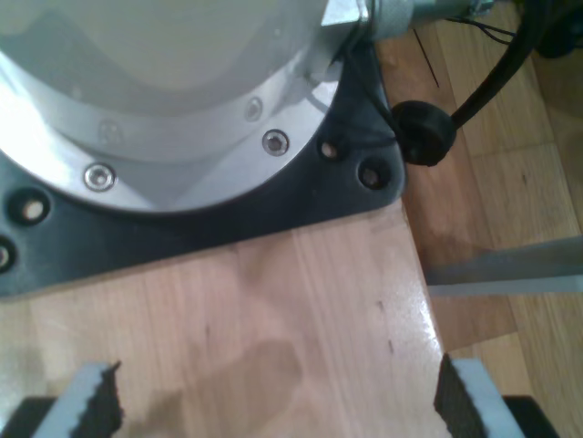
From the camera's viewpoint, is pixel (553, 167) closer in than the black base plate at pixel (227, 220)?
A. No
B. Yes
A
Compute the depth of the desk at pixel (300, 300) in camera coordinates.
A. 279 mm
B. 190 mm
B
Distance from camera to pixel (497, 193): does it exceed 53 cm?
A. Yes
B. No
A
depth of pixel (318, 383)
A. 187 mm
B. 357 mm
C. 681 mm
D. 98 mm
A
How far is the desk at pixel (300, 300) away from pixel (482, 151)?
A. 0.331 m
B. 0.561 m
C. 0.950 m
C
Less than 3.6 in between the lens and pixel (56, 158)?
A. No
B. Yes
A
